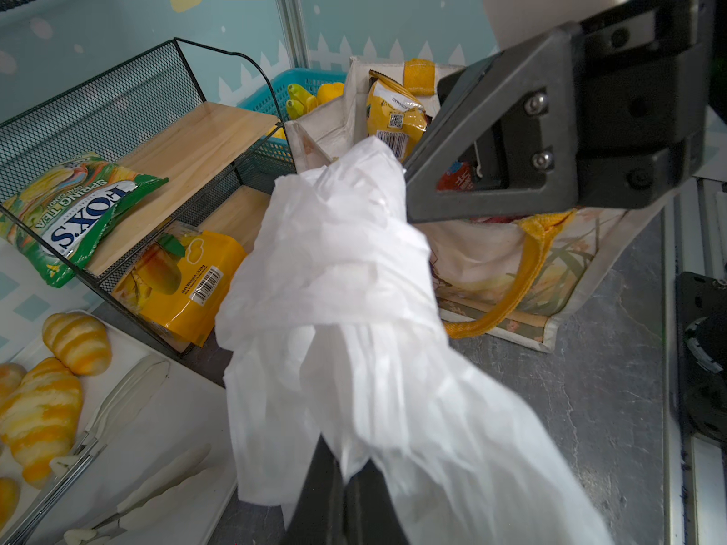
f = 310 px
Using depth, how far is the spot at (621, 324) from the spot at (451, 199)?
1: 24.5 centimetres 2: 39.3 centimetres
-> 2: 39.3 centimetres
how far apart the spot at (315, 111) and the spot at (577, 178)
1: 16.2 centimetres 2: 33.7 centimetres 3: 23.4 centimetres 4: 48.5 centimetres
-> 3: 23.4 centimetres
Is the spot at (451, 199) or the spot at (267, 127) the nearer one?
1: the spot at (451, 199) 2: the spot at (267, 127)
-> 1: the spot at (451, 199)
I need to know which of the spot at (599, 410) and the spot at (315, 111) is farther from the camera.
1: the spot at (599, 410) 2: the spot at (315, 111)
-> 1: the spot at (599, 410)
From where this photo was taken, how far away is the spot at (577, 178)?
1: 28.7 centimetres 2: 60.6 centimetres 3: 13.6 centimetres
-> 3: 13.6 centimetres
What is the distance between the camera and the spot at (621, 324)?
1: 39.1 centimetres 2: 90.3 centimetres 3: 59.4 centimetres 4: 137.1 centimetres
-> 1: 39.1 centimetres
